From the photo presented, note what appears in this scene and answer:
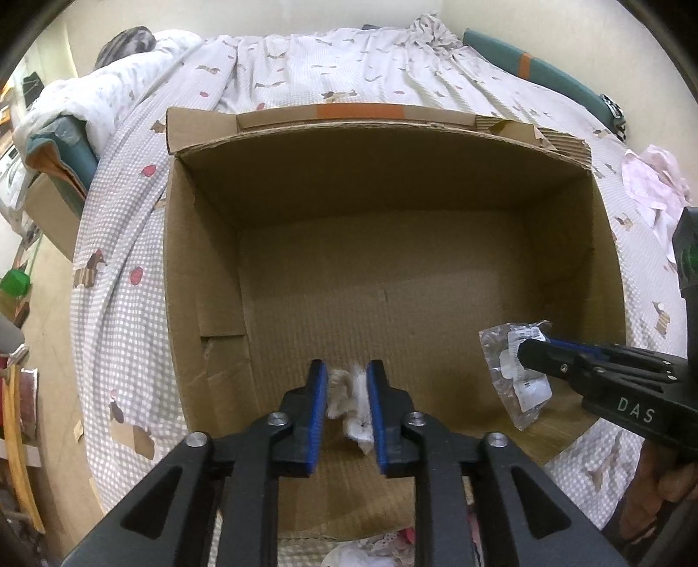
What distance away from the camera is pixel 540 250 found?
206mm

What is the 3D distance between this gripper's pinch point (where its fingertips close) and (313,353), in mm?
59

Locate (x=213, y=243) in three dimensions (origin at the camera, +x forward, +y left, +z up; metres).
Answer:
(0.134, 0.074, 0.030)

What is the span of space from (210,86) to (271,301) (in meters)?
0.58

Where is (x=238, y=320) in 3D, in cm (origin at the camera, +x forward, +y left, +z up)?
(16.9, 7.2, -1.6)

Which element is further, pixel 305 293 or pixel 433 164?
pixel 305 293

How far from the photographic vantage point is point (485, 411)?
18.7cm

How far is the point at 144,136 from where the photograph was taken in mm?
283

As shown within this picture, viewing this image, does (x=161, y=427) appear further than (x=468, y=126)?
No

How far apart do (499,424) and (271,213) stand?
9.56 inches

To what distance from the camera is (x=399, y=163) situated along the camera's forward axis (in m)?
0.13

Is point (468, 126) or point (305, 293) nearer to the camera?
point (305, 293)

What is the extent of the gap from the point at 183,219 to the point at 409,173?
0.12 meters

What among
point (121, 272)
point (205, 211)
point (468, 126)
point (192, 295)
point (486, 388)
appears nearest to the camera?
point (192, 295)

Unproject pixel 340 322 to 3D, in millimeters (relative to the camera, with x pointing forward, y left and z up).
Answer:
(190, 4, -18)

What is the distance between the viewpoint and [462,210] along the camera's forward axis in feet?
0.69

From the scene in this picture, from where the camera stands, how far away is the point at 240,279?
185 millimetres

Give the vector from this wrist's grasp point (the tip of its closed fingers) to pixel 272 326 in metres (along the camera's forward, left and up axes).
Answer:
(0.054, 0.052, 0.014)

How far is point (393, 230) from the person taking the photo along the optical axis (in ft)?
0.66

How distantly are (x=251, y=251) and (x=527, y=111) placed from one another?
2.702 ft

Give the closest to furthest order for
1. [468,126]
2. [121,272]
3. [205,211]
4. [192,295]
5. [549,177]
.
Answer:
[192,295] < [205,211] < [549,177] < [121,272] < [468,126]

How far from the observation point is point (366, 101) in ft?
1.32

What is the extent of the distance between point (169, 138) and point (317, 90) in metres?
0.49

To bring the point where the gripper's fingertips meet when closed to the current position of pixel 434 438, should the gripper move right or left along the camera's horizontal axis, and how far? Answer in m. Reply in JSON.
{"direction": "right", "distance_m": 0.026}

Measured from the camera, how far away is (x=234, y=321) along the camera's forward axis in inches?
6.25

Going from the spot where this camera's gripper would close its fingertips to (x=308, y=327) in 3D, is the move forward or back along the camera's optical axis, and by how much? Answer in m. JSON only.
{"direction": "forward", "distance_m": 0.057}

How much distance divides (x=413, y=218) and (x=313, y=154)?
0.376ft
